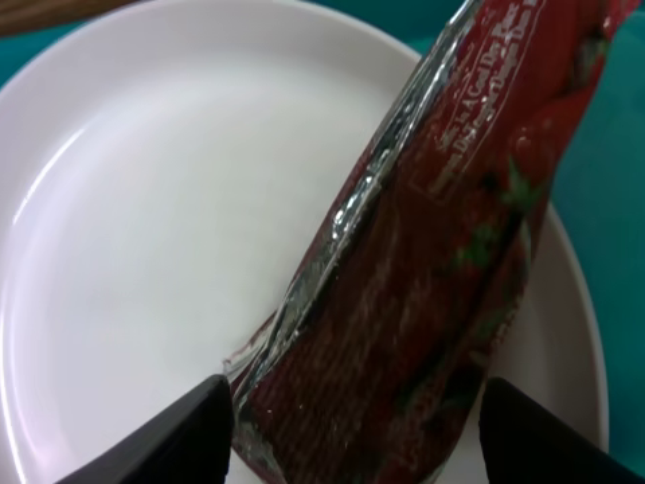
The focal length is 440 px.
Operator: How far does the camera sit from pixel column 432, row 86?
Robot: Approximately 2.9 inches
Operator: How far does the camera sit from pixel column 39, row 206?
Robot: Approximately 5.6 inches
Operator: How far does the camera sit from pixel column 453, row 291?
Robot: Approximately 3.0 inches
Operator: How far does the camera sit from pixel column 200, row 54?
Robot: Approximately 4.5 inches
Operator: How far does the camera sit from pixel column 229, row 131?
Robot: Approximately 4.8 inches
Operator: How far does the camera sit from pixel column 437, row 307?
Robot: Approximately 3.1 inches
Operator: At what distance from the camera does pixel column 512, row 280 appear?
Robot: Approximately 3.1 inches
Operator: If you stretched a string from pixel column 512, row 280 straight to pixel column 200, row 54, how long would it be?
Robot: Approximately 3.7 inches
